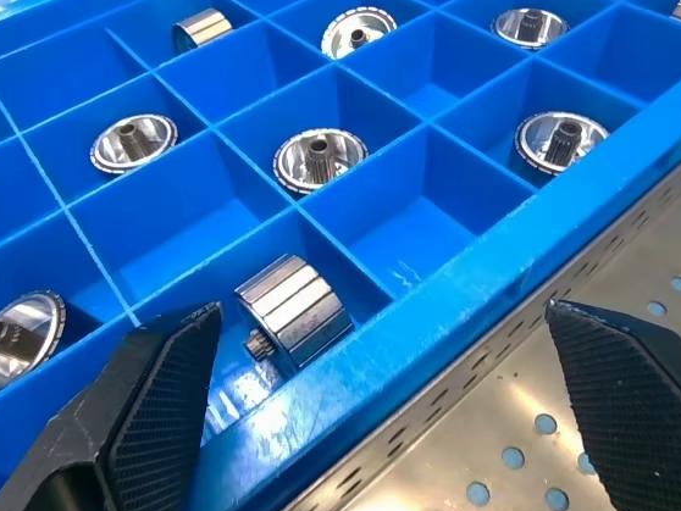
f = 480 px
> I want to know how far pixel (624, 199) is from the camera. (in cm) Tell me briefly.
That's 13.2 centimeters.
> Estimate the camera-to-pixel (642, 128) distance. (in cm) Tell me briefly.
13.6 centimeters, roughly.
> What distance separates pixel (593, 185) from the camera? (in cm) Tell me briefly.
Maybe 12.4 centimeters.
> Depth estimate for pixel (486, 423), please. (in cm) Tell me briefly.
It's about 15.0 centimeters away.
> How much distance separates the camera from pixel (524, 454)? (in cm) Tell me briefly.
Looks like 14.5 centimeters.
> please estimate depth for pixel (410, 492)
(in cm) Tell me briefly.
The camera is 14.0 centimeters from pixel (410, 492).
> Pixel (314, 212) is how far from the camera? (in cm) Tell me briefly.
It's roughly 15.1 centimeters from the lens.
